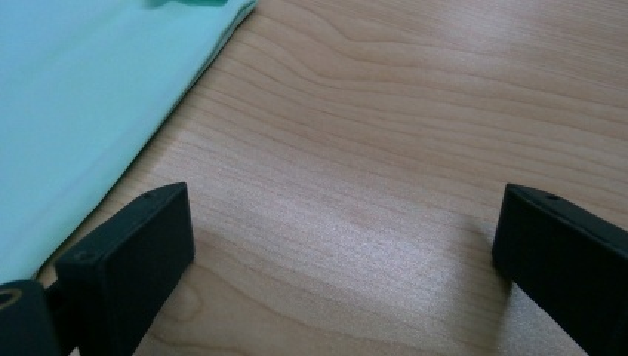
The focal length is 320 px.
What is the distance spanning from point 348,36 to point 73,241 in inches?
5.12

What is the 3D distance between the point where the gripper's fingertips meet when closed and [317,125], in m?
0.028

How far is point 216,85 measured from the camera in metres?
0.129

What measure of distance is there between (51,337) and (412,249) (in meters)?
0.086

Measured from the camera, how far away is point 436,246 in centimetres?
9.9

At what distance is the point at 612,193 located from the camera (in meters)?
0.107

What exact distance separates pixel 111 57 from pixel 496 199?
0.159 m

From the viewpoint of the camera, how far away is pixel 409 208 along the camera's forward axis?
4.13 inches

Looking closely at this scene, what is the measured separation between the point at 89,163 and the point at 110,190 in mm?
13

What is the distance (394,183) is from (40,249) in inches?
4.48

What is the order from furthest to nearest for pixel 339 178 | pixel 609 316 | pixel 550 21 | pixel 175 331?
pixel 550 21 → pixel 339 178 → pixel 175 331 → pixel 609 316

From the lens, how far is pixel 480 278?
0.095 meters

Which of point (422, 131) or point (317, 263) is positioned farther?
point (422, 131)

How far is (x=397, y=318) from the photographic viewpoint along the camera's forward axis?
0.090 metres

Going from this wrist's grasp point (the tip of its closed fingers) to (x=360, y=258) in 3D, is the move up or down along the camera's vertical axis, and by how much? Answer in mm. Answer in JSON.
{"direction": "down", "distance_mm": 18}

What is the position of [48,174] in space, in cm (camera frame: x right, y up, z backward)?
(-9.2, 0.1, -11.0)

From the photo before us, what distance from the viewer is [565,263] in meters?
0.065

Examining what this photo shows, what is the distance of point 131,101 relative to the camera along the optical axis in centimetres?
12.3

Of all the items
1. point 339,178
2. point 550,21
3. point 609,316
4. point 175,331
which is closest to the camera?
point 609,316

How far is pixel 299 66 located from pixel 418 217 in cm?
7.7

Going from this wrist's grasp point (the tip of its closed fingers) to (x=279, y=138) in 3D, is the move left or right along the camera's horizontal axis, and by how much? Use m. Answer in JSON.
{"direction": "left", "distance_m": 0.021}

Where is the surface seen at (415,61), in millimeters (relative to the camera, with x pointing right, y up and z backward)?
(43, 48, -134)

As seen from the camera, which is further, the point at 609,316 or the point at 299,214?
the point at 299,214

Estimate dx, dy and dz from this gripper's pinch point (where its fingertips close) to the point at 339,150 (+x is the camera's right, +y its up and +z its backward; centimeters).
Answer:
(0.1, 1.6, -0.3)

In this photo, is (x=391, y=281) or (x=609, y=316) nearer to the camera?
(x=609, y=316)

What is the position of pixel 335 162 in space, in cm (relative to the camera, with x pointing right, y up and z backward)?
(0.8, 0.5, -11.3)

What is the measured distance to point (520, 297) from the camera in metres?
0.092
